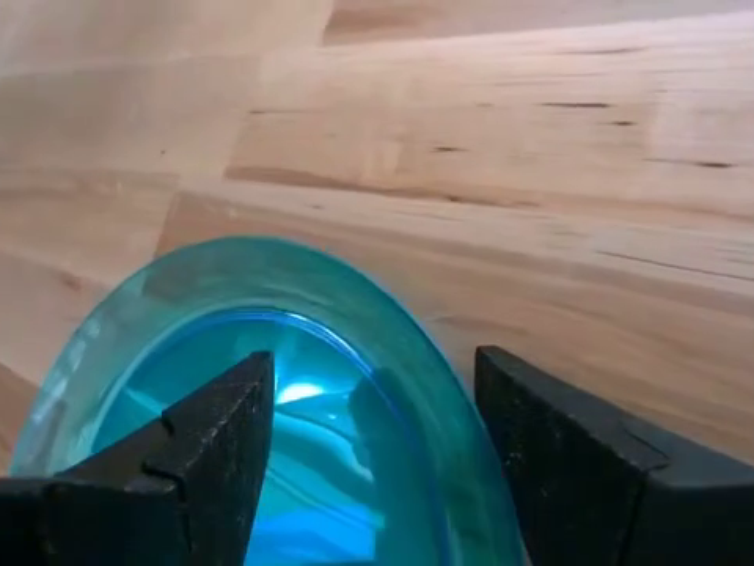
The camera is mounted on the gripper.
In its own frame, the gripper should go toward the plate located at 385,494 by 0 in to the right and 1 in down.
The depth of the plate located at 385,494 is 4 in.
